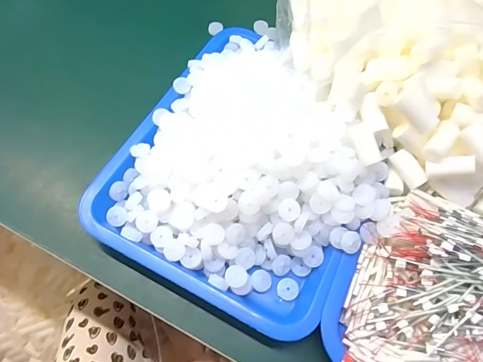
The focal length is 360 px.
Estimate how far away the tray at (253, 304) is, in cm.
37.9
